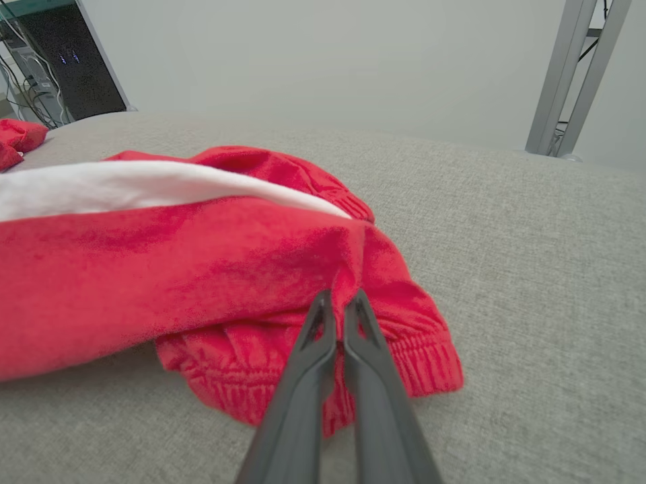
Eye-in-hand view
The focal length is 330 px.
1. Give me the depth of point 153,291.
roughly 4.5 in
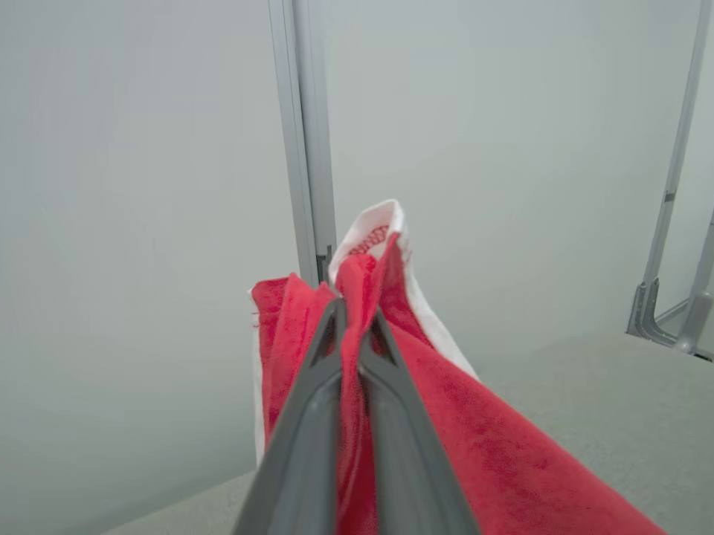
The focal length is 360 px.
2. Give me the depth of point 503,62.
roughly 25.5 in
